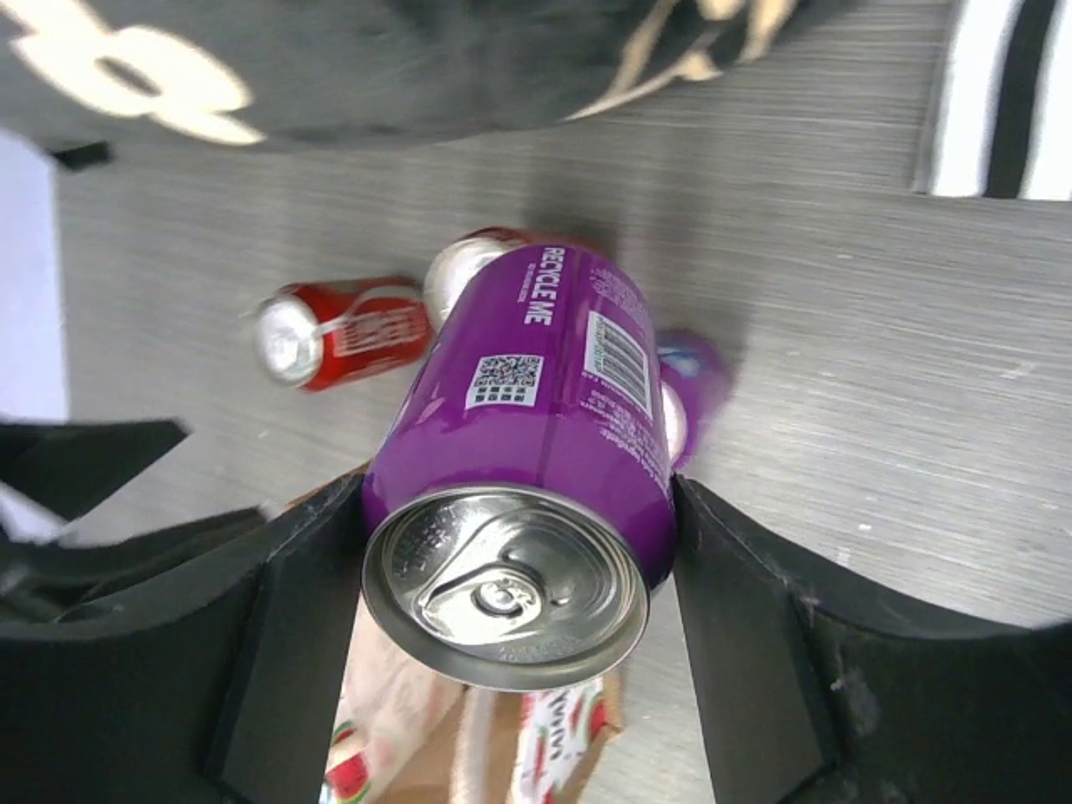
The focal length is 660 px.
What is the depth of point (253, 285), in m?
0.53
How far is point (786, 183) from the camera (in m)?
0.35
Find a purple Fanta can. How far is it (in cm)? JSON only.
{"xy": [520, 503], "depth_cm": 10.9}
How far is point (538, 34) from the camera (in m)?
0.24
